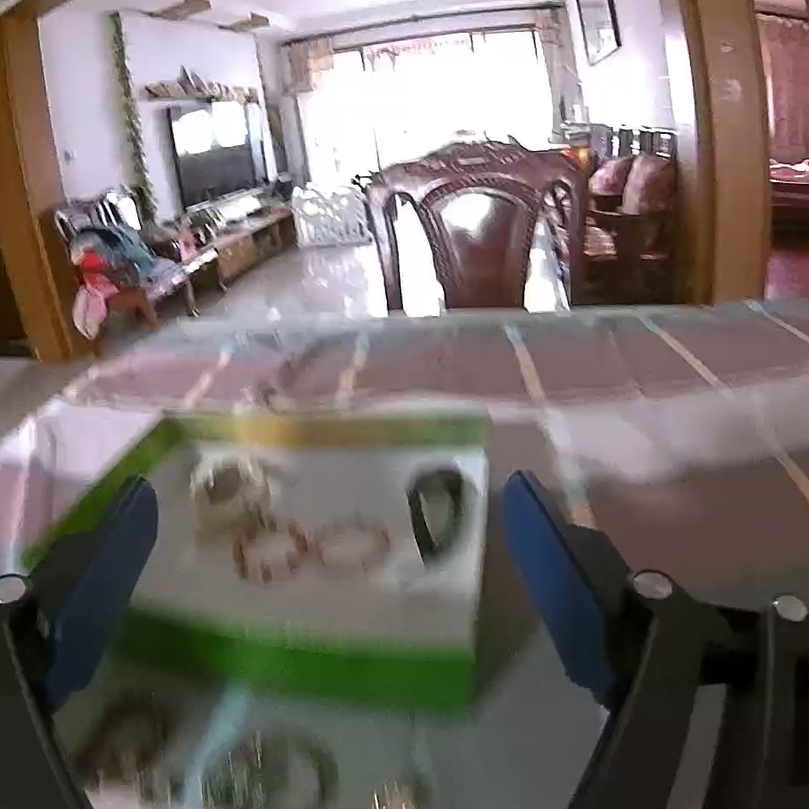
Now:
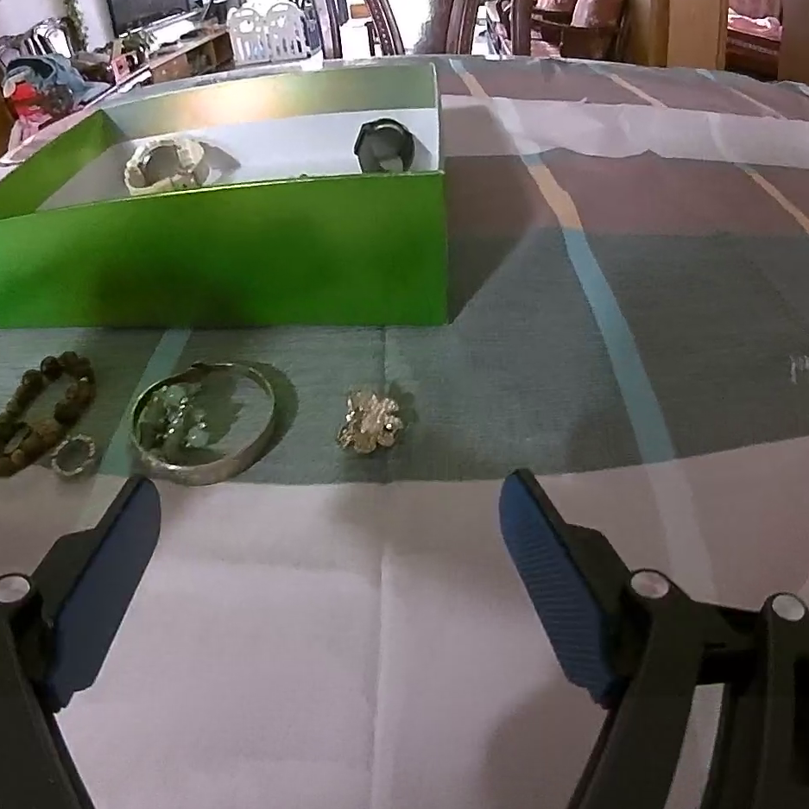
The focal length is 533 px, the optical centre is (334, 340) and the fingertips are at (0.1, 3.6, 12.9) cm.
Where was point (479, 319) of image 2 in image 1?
[496, 707]
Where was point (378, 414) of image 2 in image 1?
out of view
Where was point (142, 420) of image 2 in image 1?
[212, 781]
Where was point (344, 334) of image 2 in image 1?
[380, 718]
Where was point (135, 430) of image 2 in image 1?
[205, 787]
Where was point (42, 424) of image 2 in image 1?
[123, 756]
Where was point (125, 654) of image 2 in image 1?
out of view
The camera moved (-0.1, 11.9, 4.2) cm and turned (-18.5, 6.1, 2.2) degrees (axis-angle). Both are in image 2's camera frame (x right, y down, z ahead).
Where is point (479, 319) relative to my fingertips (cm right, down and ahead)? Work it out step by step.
Same point in image 1: (496, 707)
Lens distortion: too large to triangulate
Estimated depth ~ 23.4 cm
Right of the camera ~ 6.5 cm
Down from the camera ~ -1.0 cm
From the fingertips = (right, down, depth) - fingertips = (6.5, -1.0, 23.4) - (0.1, 3.6, 12.9) = (6.4, -4.6, 10.5) cm
Between the fingers? no
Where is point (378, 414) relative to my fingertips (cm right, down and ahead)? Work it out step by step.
Same point in image 1: out of view, so can't triangulate
Estimated depth ~ 19.0 cm
Right of the camera = (x - centre x) * depth / focal length = (378 - 334) * 19.0 / 533 = 1.6 cm
Down from the camera = (y - centre y) * depth / focal length = (414 - 340) * 19.0 / 533 = 2.6 cm
From the fingertips = (right, down, depth) - fingertips = (1.6, 2.6, 19.0) - (0.1, 3.6, 12.9) = (1.5, -1.0, 6.1) cm
Between the fingers? no
